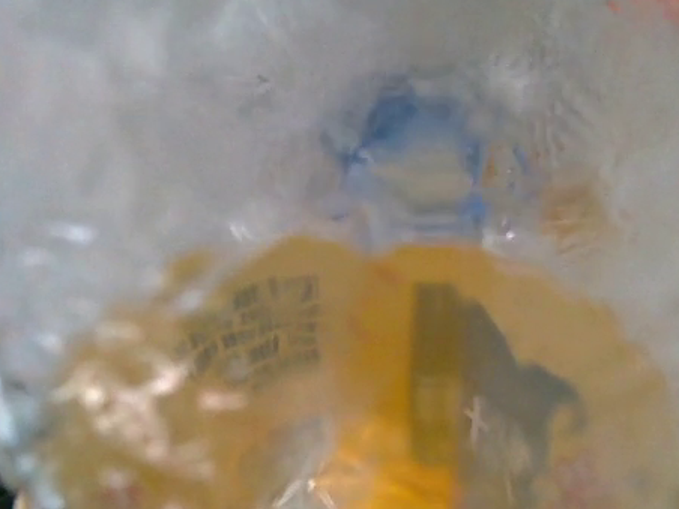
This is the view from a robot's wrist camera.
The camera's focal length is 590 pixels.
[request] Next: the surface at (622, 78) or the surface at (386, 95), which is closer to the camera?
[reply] the surface at (622, 78)
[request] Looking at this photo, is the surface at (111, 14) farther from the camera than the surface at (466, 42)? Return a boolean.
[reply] true
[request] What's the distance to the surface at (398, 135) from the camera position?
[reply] 292 mm
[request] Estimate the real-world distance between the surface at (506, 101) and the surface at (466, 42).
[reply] 34 mm
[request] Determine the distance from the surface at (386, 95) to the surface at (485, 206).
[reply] 75 mm
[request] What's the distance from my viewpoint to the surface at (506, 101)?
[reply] 271 mm
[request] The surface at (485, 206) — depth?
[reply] 274 mm
